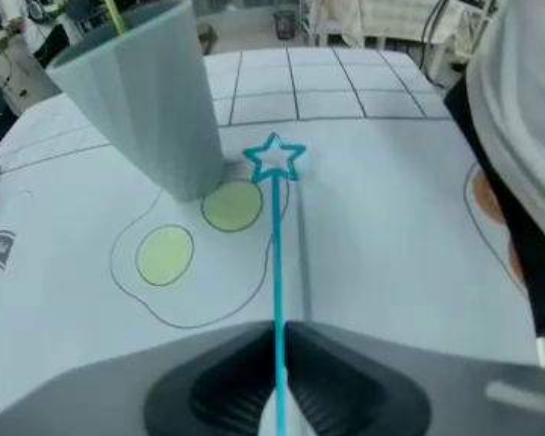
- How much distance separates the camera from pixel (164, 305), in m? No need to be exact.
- Roughly 0.15 m.
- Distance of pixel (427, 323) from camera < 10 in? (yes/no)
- yes
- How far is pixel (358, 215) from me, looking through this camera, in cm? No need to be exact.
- 17 cm or so.
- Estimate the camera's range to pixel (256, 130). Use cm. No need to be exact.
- Estimated at 23 cm.
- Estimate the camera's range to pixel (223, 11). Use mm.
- Roughly 2130 mm.
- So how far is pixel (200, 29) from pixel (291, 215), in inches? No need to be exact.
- Around 119 in.
